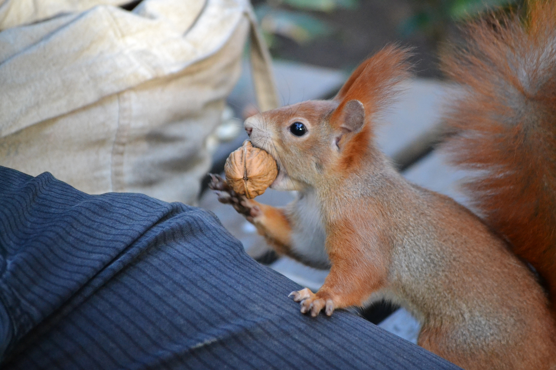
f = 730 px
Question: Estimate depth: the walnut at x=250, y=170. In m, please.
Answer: 0.442 meters

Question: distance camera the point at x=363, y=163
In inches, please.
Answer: 18.3 inches

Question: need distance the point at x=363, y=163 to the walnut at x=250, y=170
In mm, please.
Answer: 76 millimeters

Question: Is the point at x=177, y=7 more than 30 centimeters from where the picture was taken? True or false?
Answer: true

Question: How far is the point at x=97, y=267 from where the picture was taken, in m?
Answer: 0.341 meters

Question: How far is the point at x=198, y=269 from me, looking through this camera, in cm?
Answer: 35.8 centimeters

